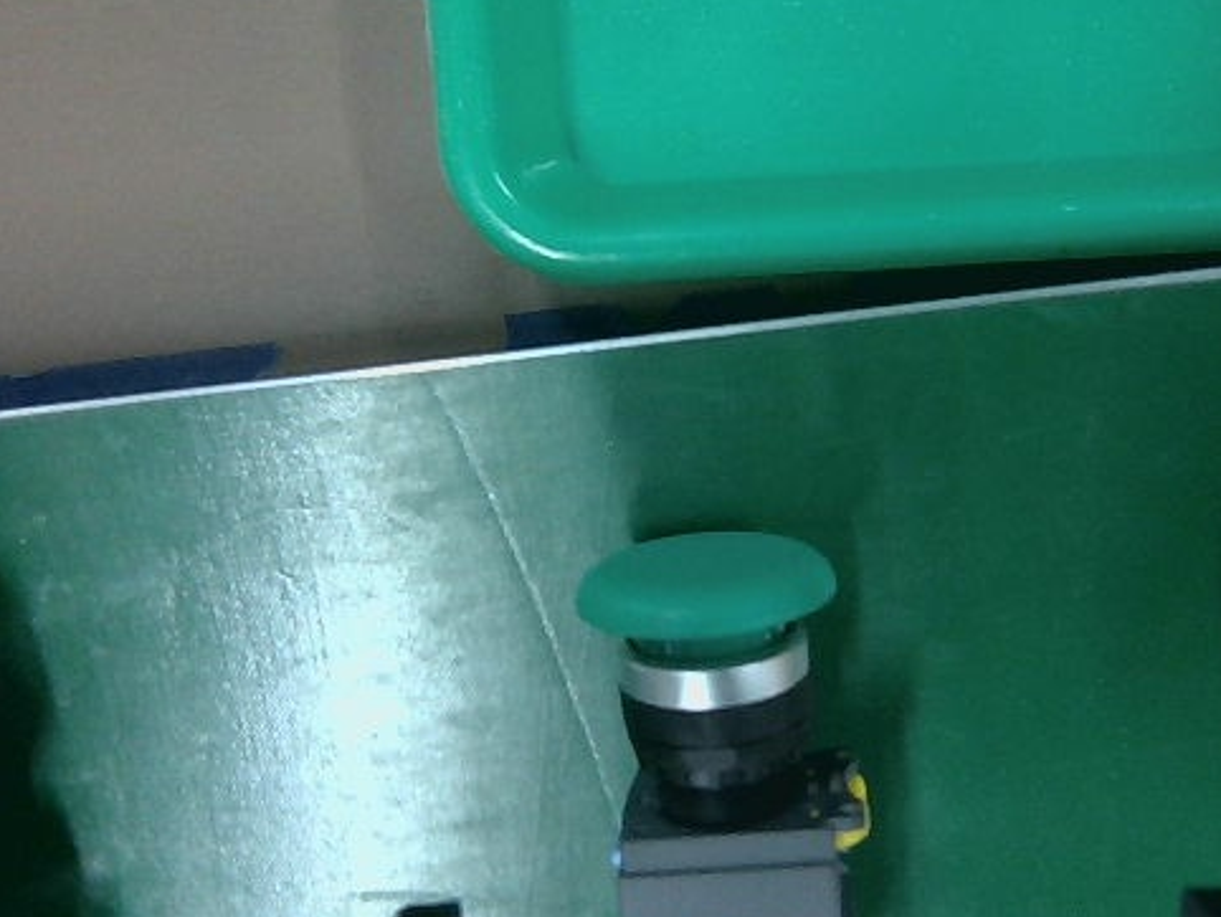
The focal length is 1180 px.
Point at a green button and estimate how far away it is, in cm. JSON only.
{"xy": [685, 591], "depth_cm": 17.4}
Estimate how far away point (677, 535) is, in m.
0.193
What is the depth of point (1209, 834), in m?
0.195
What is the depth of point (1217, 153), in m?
0.244
